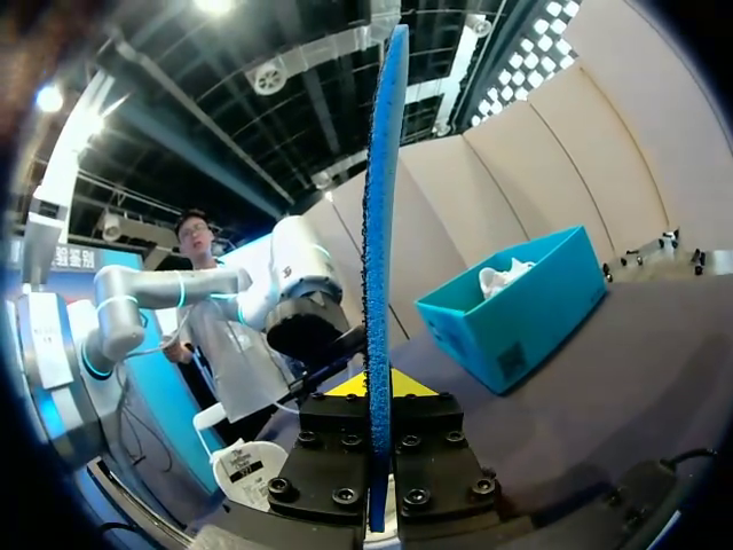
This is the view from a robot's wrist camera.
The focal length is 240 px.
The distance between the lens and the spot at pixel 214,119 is 9 feet.
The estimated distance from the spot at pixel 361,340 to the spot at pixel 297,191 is 21 feet.
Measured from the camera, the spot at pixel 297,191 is 19 feet away.
